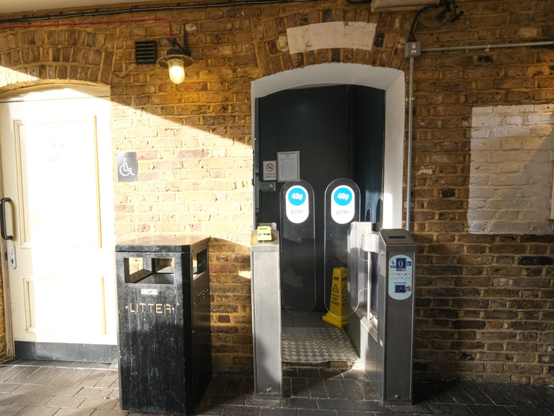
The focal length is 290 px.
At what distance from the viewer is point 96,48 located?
248 centimetres

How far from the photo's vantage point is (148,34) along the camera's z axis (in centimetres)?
245

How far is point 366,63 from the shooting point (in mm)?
2329

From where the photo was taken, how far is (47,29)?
2514 millimetres

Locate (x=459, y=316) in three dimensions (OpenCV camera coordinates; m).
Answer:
(1.54, 0.91, 2.36)

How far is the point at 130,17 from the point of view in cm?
245

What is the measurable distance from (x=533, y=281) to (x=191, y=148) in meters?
3.06

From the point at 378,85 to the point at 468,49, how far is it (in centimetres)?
75

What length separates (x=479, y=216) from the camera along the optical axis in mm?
2293

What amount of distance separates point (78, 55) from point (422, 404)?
3936 mm

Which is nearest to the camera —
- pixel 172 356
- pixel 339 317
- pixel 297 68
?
pixel 172 356

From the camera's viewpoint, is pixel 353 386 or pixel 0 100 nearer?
pixel 353 386

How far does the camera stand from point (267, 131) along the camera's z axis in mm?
3651

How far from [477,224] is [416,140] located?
2.81ft

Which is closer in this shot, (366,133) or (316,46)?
(316,46)

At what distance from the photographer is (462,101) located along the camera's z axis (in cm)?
226

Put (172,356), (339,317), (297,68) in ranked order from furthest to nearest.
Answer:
(339,317)
(297,68)
(172,356)

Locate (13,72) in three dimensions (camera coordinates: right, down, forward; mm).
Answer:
(-2308, -1191, 2584)

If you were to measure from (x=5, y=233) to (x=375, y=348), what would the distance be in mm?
3475

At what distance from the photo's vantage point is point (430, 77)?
2.27m

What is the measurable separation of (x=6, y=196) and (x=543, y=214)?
15.6ft

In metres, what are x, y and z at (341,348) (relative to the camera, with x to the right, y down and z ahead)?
(0.63, 1.37, 2.78)
